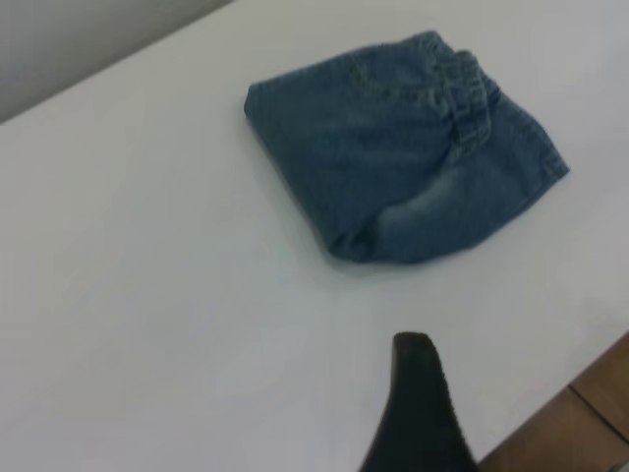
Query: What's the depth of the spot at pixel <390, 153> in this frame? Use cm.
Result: 60.2 cm
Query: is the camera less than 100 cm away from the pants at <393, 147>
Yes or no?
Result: yes
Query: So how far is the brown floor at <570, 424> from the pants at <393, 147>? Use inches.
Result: 35.1 in
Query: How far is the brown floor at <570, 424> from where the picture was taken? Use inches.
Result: 48.5 in
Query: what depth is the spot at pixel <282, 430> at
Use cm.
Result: 51.7 cm
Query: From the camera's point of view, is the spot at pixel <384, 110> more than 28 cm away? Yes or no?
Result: yes
